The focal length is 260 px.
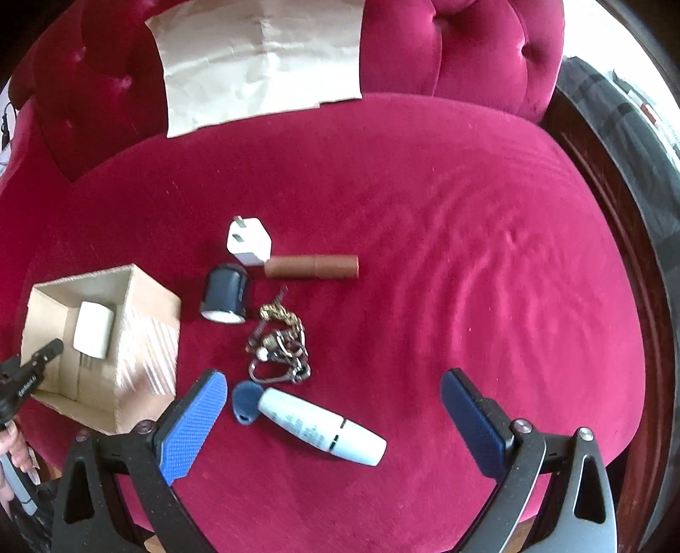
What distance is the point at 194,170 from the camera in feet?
0.842

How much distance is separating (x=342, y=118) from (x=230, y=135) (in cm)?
14.7

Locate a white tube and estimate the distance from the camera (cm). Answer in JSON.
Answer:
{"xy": [323, 426], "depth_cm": 14.7}

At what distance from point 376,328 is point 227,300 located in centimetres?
10.9

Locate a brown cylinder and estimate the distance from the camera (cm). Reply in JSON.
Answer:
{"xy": [313, 267], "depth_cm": 19.4}

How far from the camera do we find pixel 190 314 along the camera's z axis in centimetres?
19.6

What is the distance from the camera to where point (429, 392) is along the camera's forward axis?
6.75 inches

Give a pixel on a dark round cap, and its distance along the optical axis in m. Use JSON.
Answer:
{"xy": [225, 294], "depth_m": 0.173}

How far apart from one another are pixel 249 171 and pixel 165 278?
0.141 metres

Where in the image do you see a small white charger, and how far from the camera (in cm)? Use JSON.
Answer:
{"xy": [249, 243], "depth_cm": 18.7}

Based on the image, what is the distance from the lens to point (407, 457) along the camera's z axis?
0.510 ft

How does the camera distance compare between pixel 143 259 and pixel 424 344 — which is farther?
pixel 143 259

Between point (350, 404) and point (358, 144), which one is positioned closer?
point (350, 404)

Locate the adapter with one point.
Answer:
(94, 330)

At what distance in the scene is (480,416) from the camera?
72 mm

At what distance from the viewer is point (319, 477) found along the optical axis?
0.152 metres

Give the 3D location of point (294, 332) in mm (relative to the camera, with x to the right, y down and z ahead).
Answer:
(-30, 28, 186)

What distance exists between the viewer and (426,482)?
147 millimetres

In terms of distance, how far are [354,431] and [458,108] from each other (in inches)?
17.19

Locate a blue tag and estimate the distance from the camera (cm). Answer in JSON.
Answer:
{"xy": [245, 402], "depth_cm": 16.8}

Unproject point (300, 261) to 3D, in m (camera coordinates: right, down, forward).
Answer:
(-0.027, -0.024, 0.195)

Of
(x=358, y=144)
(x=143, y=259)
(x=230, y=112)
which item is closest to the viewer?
(x=143, y=259)

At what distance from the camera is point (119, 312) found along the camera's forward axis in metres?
0.191
